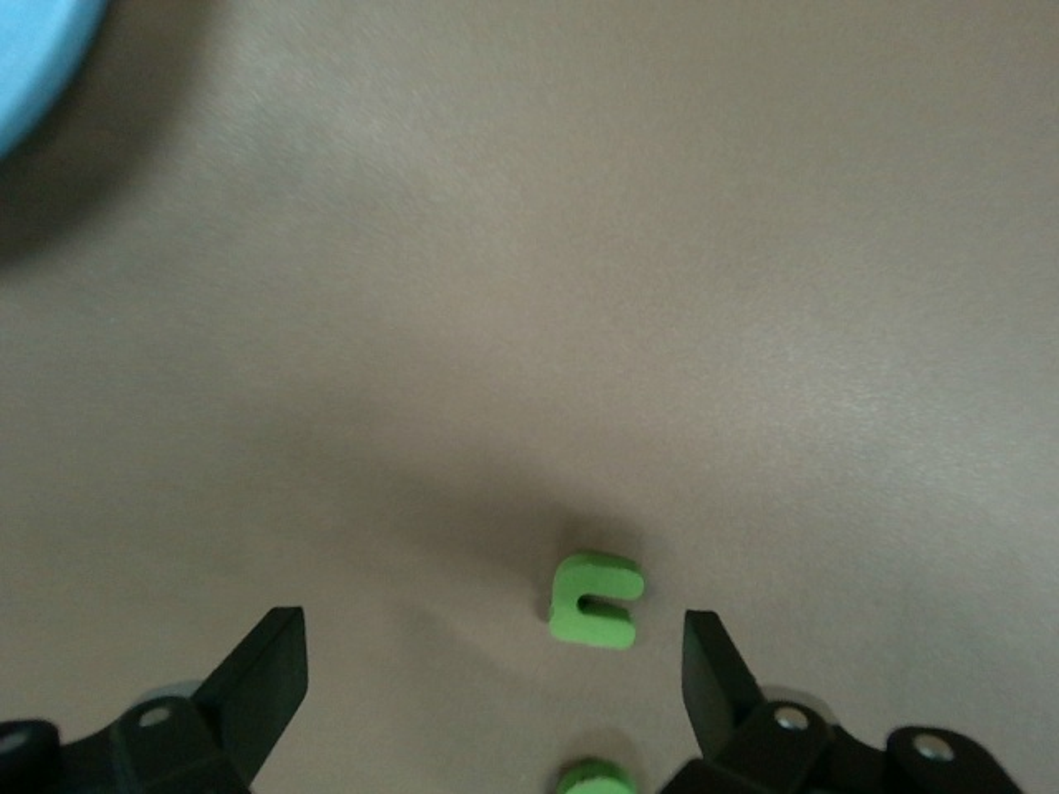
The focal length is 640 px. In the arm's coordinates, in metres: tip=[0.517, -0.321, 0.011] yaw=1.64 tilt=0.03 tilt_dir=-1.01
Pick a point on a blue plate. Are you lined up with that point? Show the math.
Blue plate: pixel (45, 33)
Spot straight below the gripper: (500, 616)
Offset right in the picture ≈ -0.090 m
Offset up in the picture ≈ 0.145 m
Picture right, in the arm's axes = (cos(yaw), sin(yaw)) = (cos(1.64), sin(1.64)) = (-0.069, 0.998)
Picture up, in the arm's axes = (-sin(yaw), cos(yaw)) = (-0.998, -0.069)
Move = offset right × picture right + offset up × picture up = -0.090 × (-0.069, 0.998) + 0.145 × (-0.998, -0.069) = (-0.138, -0.100) m
New position = tip + move = (0.517, -0.321) + (-0.138, -0.100) = (0.379, -0.421) m
Distance to move = √((-0.138)² + (-0.100)²) = 0.170 m
Lined up (within 0.02 m)? 0.170 ≥ 0.02, so no
